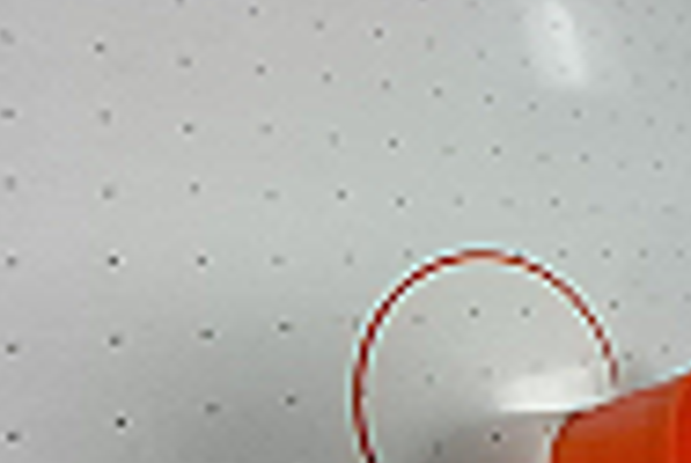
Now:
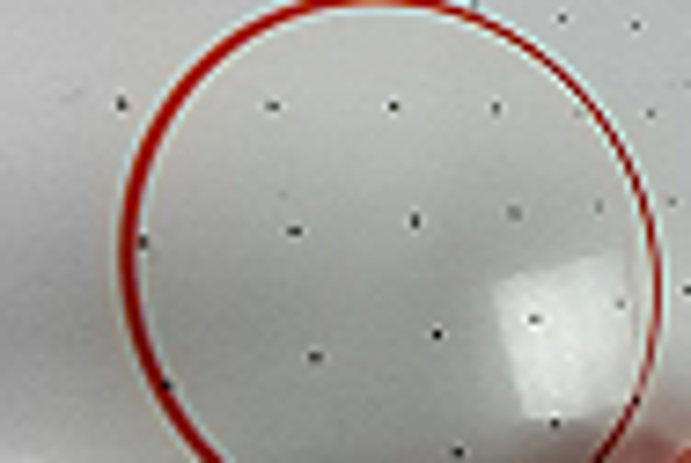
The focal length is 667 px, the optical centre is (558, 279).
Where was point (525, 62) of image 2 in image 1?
[540, 284]
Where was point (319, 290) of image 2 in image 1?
[438, 414]
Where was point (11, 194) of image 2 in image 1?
[308, 370]
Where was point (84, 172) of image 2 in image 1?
[337, 358]
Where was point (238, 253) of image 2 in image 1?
[401, 395]
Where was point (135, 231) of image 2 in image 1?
[357, 386]
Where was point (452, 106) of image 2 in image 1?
[503, 311]
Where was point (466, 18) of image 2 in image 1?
[512, 262]
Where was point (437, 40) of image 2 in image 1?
[496, 275]
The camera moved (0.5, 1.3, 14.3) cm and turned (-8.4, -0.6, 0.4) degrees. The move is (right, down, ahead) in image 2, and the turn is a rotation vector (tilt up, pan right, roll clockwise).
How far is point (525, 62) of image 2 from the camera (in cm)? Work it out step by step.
In image 1: (540, 284)
Lens distortion: small
With the camera's turn undone = (540, 284) rotated by (8.4, 0.6, -0.4) degrees = (547, 186)
Parallax in y = 186 - 62 = 124 px
Pixels from centre = 186 - 279 = -93 px
Depth = (focal length * move down - pixels from centre * move ahead) / parallax = (667 * 1.3 - (-93) * 14.3) / 124 = (867.1 - (-1329.9)) / 124 = 2197 / 124 = 17.7 cm
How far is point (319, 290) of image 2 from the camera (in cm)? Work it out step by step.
In image 1: (438, 414)
Lens distortion: small
With the camera's turn undone = (438, 414) rotated by (8.4, 0.6, -0.4) degrees = (448, 315)
Parallax in x = 448 - 319 = 129 px
Pixels from centre = 448 - 558 = -110 px
Depth = (focal length * move right - pixels from centre * move ahead) / parallax = (667 * 0.5 - (-110) * 14.3) / 129 = (333.5 - (-1573)) / 129 = 1906.5 / 129 = 14.8 cm
